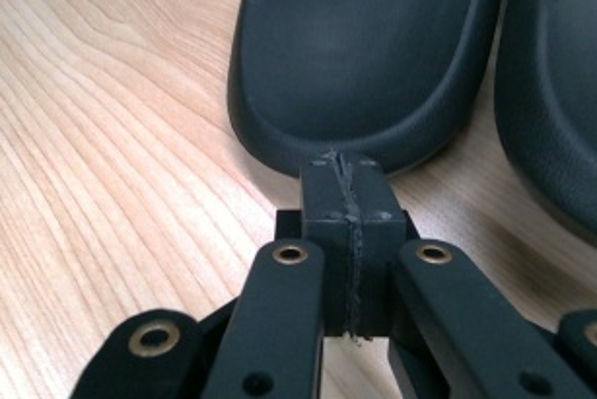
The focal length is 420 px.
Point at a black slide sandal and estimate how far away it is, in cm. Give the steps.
Pixel: (358, 39)
Edge pixels: (232, 54), (487, 54)
Apparent size = 487 - 232 = 255 px
Physical size: about 8.5 cm
Distance from the camera = focal length * physical size / apparent size = 420 * 8.5 / 255 = 14.0 cm
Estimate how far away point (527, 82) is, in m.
0.10
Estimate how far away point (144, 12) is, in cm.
21.7
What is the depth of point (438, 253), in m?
0.07
